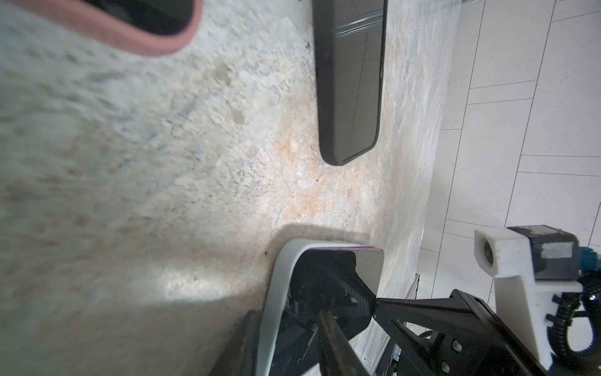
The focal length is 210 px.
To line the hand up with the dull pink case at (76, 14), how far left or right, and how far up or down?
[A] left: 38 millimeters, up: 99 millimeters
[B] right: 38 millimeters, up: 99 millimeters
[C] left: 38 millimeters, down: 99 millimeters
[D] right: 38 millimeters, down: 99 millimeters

[A] left: 38 millimeters, up: 99 millimeters

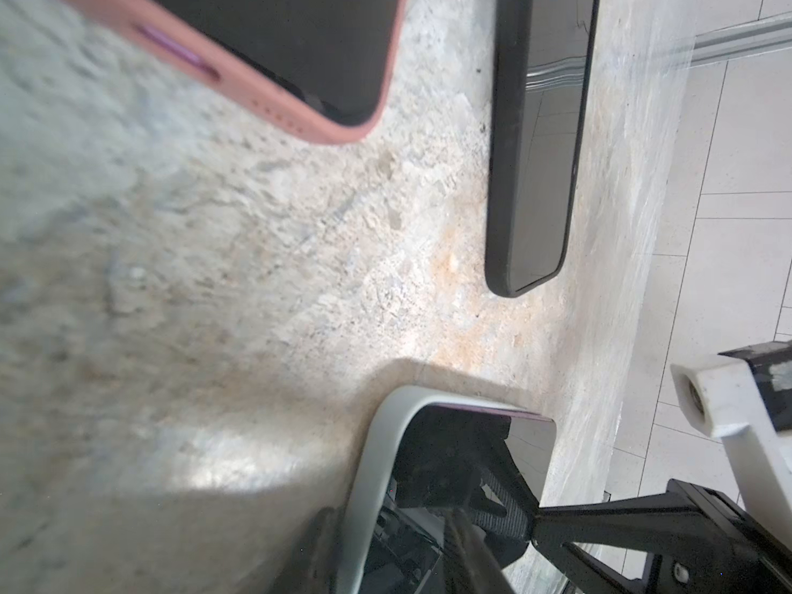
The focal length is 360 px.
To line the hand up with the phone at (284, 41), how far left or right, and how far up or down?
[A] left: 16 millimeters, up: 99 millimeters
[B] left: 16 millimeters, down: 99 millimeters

[A] left: 16 millimeters, up: 99 millimeters

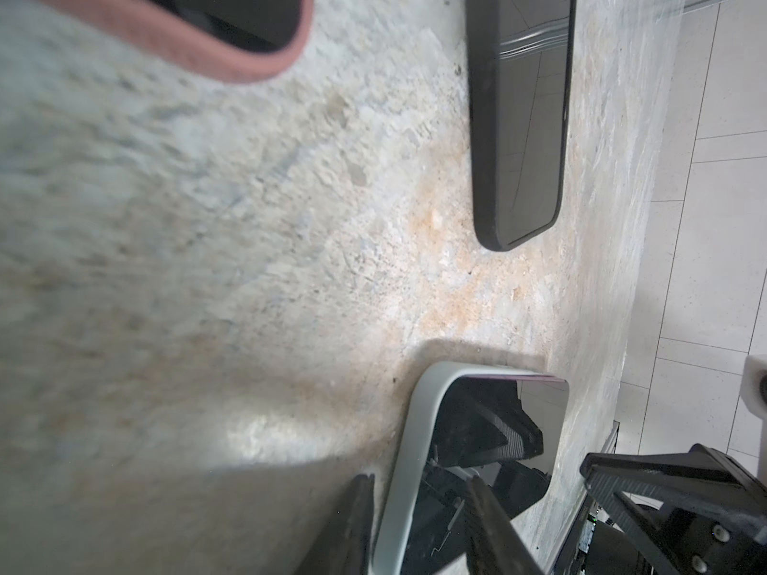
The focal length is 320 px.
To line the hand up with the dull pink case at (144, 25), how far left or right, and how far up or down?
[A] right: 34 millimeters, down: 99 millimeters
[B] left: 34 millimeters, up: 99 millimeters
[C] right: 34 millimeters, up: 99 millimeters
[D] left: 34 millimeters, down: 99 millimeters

[B] left: 34 millimeters, up: 99 millimeters

